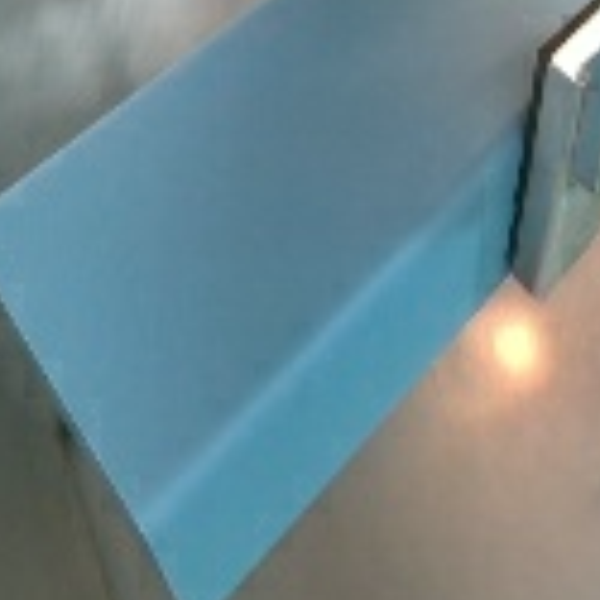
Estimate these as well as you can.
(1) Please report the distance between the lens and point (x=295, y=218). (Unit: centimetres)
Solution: Around 12 centimetres.
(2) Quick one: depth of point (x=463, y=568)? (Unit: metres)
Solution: Around 0.28 metres.
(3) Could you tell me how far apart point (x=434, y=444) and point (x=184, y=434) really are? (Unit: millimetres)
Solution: 222 millimetres
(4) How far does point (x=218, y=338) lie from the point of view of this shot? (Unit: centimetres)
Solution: 11 centimetres or so.
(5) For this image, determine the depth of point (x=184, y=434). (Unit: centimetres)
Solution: It's 10 centimetres away.
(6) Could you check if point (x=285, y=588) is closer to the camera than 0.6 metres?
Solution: yes
